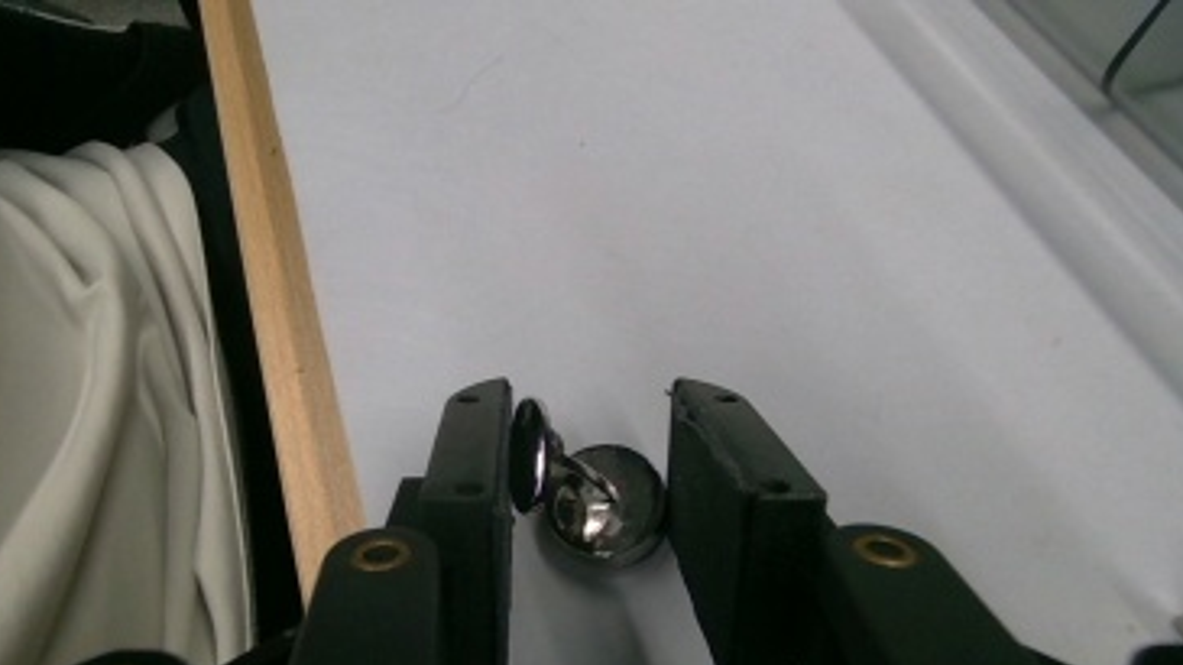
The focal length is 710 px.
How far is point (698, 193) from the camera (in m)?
0.14
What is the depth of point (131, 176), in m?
0.23
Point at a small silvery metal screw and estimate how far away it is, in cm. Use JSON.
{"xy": [594, 491], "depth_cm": 8.9}
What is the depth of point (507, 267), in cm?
13.4
